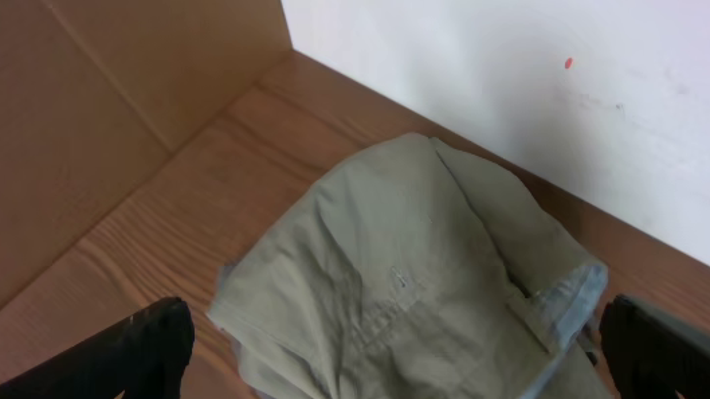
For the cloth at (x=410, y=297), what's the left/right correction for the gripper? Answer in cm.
0.9 centimetres to the right

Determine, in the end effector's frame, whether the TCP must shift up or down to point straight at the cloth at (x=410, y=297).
down

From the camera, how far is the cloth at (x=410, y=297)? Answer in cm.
about 37.6 centimetres

